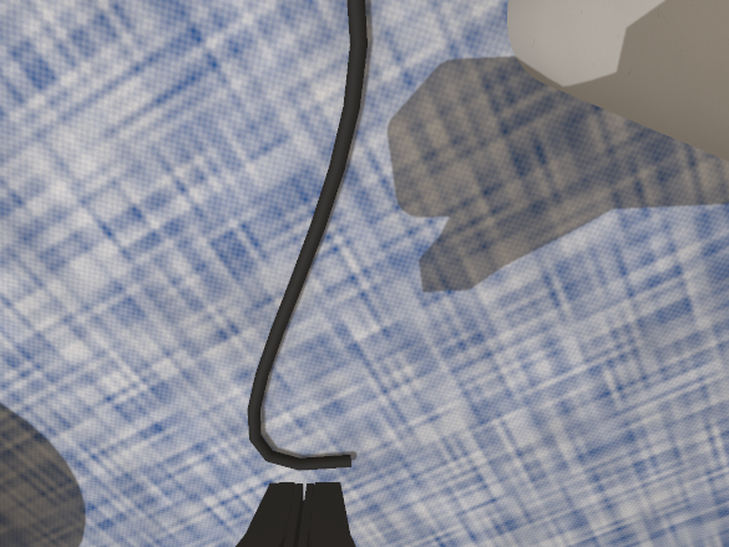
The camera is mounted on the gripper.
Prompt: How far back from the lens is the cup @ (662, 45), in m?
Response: 0.079 m.

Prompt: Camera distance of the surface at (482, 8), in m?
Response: 0.155 m.

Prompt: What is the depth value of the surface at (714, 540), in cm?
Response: 26.5 cm.

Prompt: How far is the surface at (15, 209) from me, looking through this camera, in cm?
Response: 16.5 cm.

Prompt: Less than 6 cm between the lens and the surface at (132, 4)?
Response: No.

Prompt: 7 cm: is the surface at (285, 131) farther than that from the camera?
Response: Yes.

